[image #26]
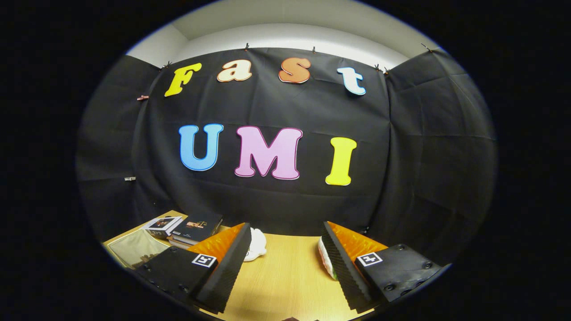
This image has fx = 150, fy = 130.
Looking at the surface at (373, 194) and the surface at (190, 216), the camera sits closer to the surface at (190, 216).
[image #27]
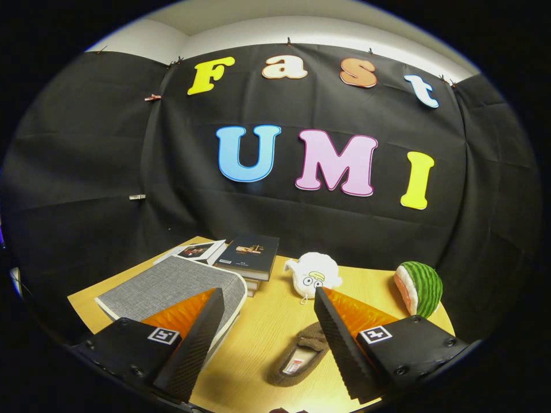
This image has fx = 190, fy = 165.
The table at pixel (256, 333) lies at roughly 37 cm from the camera.
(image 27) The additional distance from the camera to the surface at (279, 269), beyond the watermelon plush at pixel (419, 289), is 33 cm.
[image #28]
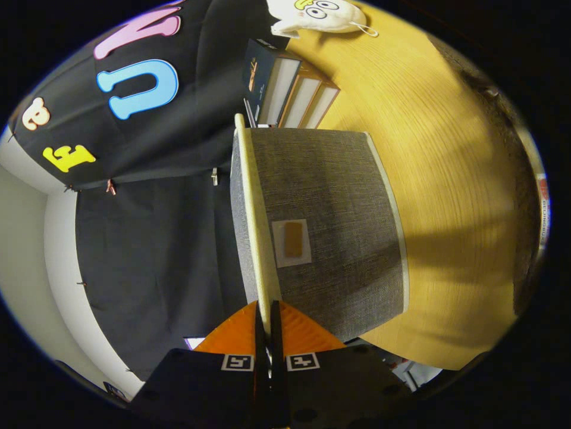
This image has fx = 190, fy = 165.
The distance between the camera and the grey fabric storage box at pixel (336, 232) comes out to 17 cm.
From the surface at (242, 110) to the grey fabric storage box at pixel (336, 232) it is 77 cm.
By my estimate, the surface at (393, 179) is 22 cm from the camera.
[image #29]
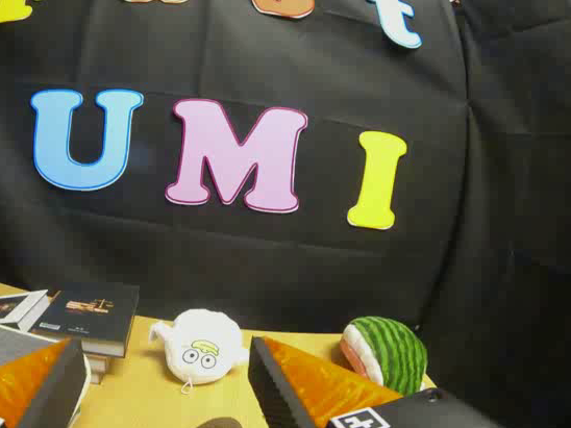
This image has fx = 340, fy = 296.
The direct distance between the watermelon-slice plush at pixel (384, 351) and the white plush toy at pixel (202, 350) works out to 34 cm.
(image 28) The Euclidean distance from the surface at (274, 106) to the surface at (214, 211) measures 85 cm.
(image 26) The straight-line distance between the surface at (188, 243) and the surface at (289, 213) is 60 cm.
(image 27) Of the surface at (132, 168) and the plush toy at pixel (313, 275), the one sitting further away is the surface at (132, 168).
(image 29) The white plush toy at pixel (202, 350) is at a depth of 55 cm.
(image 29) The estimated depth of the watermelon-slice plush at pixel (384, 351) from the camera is 58 cm.
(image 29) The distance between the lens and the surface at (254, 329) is 97 cm.
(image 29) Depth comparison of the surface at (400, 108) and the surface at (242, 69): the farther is the surface at (400, 108).
